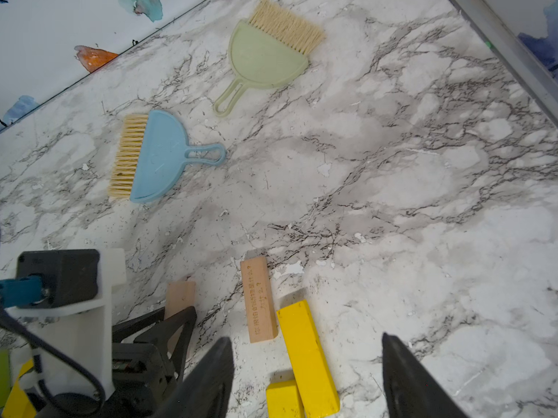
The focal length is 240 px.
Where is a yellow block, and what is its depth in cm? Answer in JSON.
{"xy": [310, 367], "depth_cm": 22.2}
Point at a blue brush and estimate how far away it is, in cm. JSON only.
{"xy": [152, 158], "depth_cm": 31.7}
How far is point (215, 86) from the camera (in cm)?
33.0
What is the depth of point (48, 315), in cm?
14.3
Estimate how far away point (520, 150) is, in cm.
23.9
